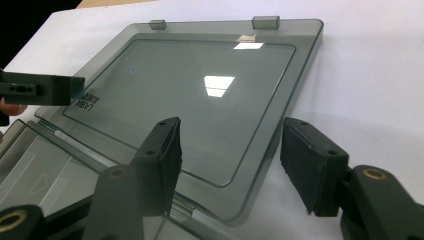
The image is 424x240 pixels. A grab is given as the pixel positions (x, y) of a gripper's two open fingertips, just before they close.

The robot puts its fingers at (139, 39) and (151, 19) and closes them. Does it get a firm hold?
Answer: No

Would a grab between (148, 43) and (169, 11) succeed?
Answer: Yes

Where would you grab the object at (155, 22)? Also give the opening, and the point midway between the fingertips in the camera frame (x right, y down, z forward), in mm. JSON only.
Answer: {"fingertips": [[139, 27], [183, 26]], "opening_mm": 67, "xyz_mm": [-55, -98, 230]}

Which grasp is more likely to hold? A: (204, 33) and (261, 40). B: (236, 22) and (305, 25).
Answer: B

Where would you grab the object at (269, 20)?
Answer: [[258, 40], [274, 11]]

